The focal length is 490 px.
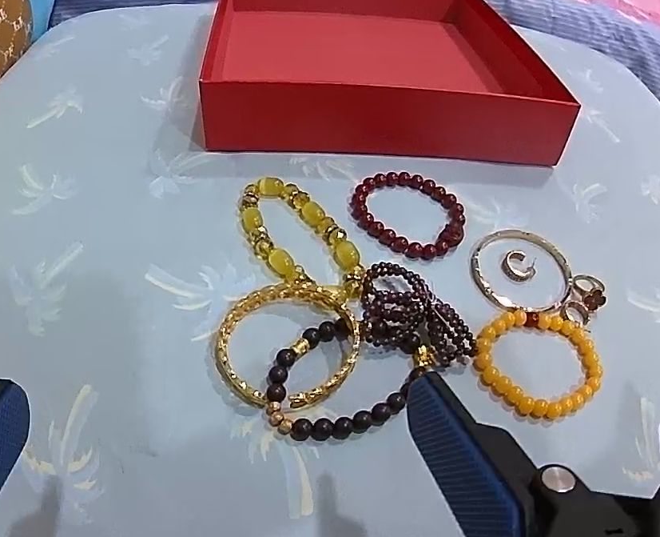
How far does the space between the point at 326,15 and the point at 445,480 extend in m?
0.447

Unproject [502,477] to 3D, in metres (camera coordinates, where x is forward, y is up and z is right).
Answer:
(0.083, -0.038, 0.034)

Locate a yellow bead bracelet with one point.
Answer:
(292, 230)

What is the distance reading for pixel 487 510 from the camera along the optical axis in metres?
0.083

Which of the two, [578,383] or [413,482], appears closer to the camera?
[413,482]

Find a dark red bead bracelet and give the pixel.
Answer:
(406, 215)

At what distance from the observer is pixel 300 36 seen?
405mm

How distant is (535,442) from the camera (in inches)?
7.69

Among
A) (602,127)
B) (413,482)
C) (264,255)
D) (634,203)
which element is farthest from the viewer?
(602,127)

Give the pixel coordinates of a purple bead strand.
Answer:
[408, 310]

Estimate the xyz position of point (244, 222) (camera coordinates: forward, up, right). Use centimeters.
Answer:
(25.1, 2.4, -4.4)

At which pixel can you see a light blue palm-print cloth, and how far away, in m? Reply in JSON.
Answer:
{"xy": [85, 278], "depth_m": 0.219}

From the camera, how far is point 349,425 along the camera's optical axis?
18.8 cm

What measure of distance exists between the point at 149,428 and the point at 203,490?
0.034 m

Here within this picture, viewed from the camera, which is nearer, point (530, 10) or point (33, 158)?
point (33, 158)

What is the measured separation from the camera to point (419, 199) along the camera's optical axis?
28.2 cm

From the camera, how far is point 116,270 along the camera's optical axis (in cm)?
22.5

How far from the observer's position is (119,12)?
0.436m

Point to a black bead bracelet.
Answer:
(330, 427)

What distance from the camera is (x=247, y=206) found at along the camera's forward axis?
0.259 meters

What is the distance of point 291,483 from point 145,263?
0.419 feet

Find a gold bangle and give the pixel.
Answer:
(223, 342)

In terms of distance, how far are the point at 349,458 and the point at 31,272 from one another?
0.178 meters
